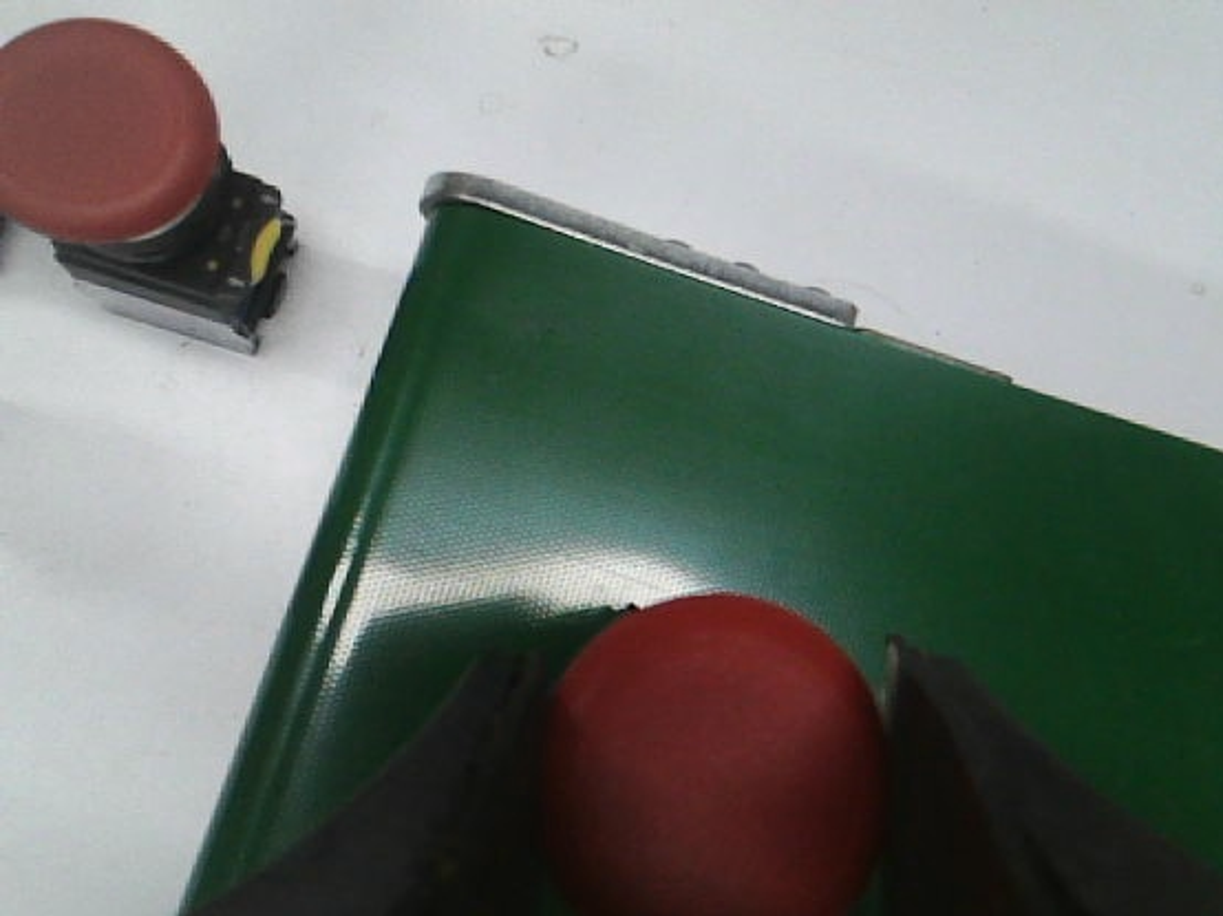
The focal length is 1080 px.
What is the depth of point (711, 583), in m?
0.189
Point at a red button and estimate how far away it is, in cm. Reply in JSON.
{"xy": [714, 740], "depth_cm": 11.5}
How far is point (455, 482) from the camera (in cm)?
18.3
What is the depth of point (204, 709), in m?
0.234
